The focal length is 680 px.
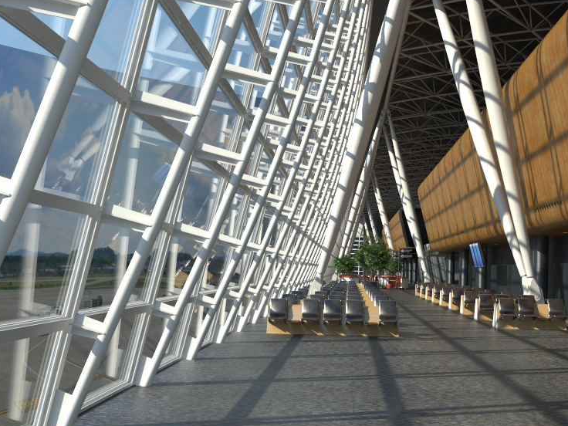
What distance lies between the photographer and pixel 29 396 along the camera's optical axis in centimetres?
608

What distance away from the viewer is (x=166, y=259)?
925cm

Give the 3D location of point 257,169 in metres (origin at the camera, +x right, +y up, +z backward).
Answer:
(-0.57, 0.92, -14.63)

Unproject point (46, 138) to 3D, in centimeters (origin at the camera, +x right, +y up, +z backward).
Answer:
(-131, 41, -379)

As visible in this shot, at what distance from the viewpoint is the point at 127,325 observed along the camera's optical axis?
27.9 feet

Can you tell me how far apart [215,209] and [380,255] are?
4526 cm

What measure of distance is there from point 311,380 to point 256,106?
223 inches

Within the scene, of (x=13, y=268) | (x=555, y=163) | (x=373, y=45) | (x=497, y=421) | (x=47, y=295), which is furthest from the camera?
(x=373, y=45)

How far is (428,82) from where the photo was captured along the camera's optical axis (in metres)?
58.2

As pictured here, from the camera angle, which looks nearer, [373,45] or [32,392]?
[32,392]

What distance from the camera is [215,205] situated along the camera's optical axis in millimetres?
11838

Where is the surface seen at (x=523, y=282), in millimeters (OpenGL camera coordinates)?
(8658, -2538, -24701)

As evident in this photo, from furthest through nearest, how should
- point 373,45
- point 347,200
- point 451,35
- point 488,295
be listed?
point 373,45, point 451,35, point 347,200, point 488,295

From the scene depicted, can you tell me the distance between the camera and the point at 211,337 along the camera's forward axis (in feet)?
47.5

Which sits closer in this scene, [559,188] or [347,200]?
[559,188]

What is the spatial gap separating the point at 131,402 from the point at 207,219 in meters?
4.20

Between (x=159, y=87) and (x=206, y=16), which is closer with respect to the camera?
(x=159, y=87)

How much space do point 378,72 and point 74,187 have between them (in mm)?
18540

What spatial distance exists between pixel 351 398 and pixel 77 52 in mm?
6006

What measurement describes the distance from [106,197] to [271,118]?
5.80 m

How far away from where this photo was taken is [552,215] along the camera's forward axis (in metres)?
21.3

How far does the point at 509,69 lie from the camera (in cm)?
5452

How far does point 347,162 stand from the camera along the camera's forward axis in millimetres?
23837
